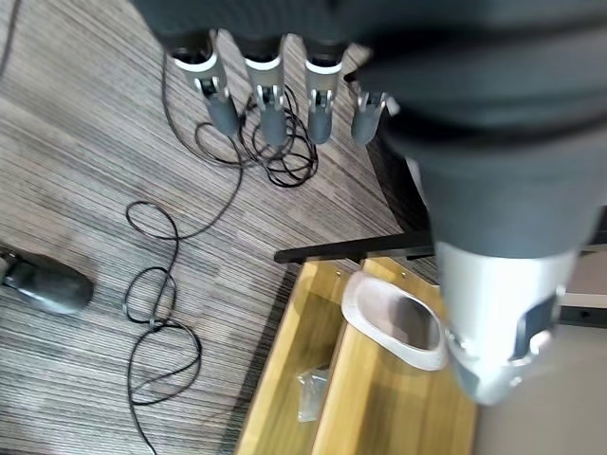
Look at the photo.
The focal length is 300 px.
**Question:** I need to know: is point (186, 45) nearer the camera than point (198, 105) is?
**Answer:** yes

**Question:** From the camera, how far is point (93, 64)? Roughly is fine. Don't use digits.
**Answer:** fifty-five centimetres

**Question:** What's the depth to point (273, 410)? Roughly is fine. Don't use digits.
**Answer:** fifty-seven centimetres

**Question:** Guess how far point (94, 119) is from the lens. Roughly is fine. Don't use digits.
**Answer:** fifty-five centimetres

